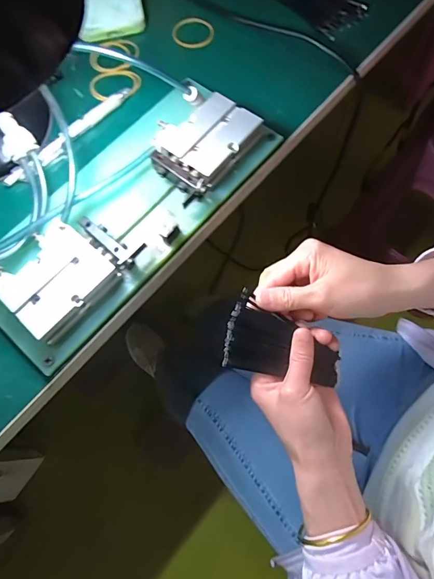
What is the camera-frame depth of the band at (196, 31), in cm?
41.2
